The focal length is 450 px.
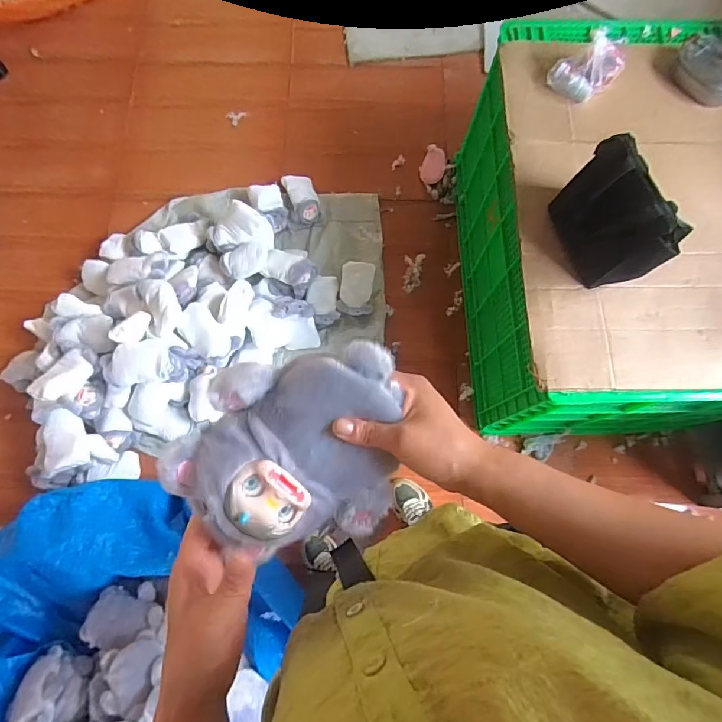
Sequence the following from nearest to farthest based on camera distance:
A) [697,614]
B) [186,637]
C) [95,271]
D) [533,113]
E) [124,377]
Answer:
[697,614]
[186,637]
[533,113]
[124,377]
[95,271]

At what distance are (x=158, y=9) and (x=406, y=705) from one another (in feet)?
7.471

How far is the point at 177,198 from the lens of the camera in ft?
5.080

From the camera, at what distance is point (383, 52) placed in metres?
1.743

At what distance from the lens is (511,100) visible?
1.067m

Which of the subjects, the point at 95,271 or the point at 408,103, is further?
the point at 408,103

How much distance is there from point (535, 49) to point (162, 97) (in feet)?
4.356

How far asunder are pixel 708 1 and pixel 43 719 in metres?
3.059

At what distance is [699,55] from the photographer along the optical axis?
1044mm

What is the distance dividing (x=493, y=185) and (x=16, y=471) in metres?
1.768

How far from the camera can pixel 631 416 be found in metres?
1.124

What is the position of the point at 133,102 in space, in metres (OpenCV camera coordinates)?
(-0.847, -0.964, 1.682)

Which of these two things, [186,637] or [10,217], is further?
[10,217]

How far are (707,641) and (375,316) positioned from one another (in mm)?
1275

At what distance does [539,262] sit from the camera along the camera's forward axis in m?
0.942

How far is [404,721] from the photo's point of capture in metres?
0.204

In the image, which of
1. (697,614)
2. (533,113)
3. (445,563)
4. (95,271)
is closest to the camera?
(697,614)

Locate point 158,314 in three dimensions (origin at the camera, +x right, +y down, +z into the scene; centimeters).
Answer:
(-57.0, -13.2, 127.1)

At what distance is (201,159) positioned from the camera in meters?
1.645

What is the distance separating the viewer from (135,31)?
170.7cm

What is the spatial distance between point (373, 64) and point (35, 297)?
4.900 feet

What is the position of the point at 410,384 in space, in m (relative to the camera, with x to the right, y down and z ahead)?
(0.040, 0.019, 0.360)

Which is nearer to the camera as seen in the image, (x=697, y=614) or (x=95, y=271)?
(x=697, y=614)
